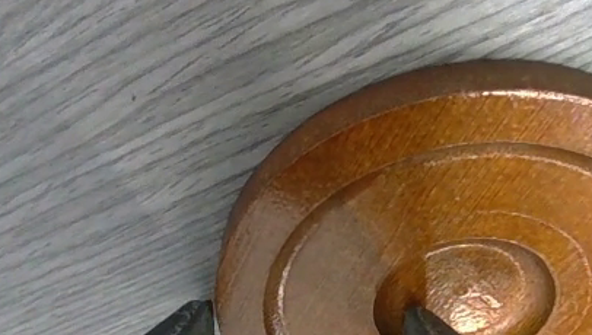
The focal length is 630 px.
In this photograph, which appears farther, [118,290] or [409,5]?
[118,290]

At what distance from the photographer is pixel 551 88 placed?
0.11m

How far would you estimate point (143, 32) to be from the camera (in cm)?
11.3

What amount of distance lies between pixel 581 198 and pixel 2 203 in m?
0.12

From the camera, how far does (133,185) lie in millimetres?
132

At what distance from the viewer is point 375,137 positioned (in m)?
0.12

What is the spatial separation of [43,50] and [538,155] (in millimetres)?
91

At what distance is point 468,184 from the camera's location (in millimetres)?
119

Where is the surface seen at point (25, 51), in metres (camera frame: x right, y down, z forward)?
(-0.048, -0.020, 0.116)

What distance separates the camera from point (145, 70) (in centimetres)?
11.7

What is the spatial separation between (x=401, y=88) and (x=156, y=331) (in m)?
0.07

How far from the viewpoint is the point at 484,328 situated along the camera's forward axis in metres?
0.14

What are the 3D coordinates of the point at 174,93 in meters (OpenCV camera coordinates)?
(-0.022, -0.013, 0.120)

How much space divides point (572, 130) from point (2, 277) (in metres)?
0.13

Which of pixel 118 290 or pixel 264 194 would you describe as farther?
pixel 118 290

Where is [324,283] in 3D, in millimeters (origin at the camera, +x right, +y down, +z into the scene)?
(6, 25, 134)

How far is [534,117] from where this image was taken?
0.362 feet

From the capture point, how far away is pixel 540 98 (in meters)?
0.11

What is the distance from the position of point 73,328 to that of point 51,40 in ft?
0.25
